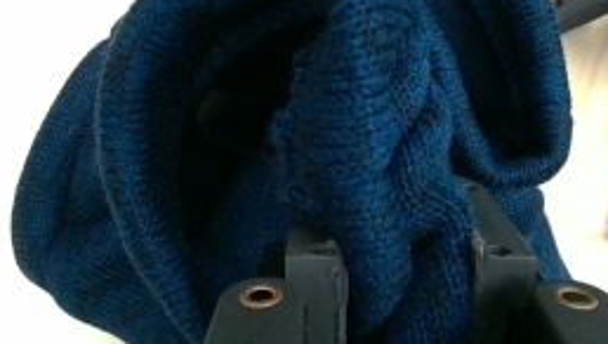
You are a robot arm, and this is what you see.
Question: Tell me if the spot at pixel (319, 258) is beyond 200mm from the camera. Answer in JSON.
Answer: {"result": false}

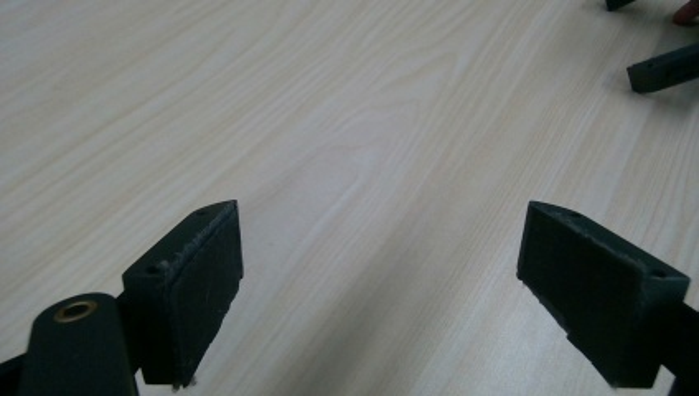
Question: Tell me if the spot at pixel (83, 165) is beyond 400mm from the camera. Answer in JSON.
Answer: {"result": false}

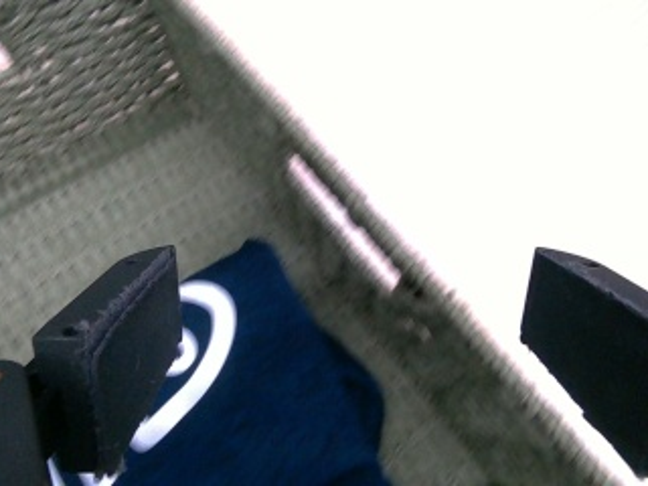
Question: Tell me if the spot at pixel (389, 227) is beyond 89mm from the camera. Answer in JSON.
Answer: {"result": true}

